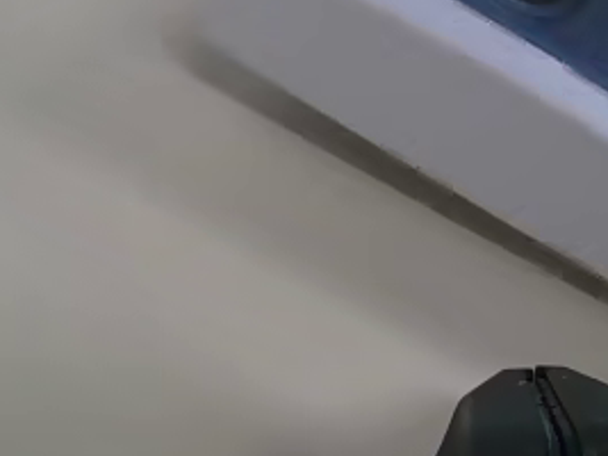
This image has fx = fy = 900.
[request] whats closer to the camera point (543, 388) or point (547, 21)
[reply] Point (543, 388).
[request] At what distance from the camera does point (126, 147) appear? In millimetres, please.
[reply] Around 117 mm.
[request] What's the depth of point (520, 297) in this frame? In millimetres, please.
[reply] Around 113 mm.
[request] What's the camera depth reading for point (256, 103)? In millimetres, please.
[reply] Around 127 mm.
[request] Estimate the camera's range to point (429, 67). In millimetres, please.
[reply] Around 104 mm.
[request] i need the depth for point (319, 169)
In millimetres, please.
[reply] Around 121 mm.
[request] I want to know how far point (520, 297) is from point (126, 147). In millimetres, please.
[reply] Around 53 mm.
